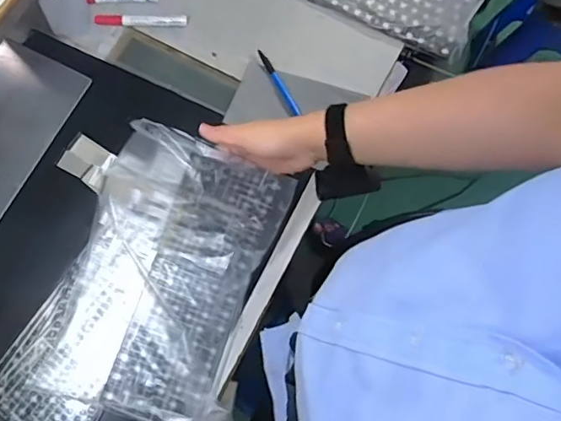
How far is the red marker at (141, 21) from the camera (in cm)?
76.1
